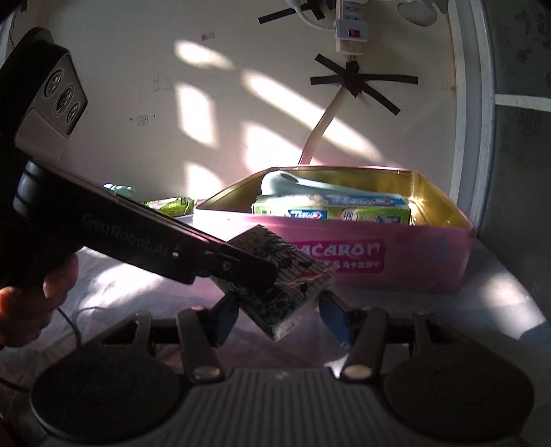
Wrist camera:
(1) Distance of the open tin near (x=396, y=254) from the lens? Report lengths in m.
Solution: It's 0.227 m away.
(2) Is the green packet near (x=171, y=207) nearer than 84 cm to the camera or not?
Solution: yes
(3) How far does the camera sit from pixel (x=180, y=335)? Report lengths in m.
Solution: I'd estimate 0.072 m.
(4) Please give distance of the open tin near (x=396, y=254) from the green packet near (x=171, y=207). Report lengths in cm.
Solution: Just about 41.3 cm.
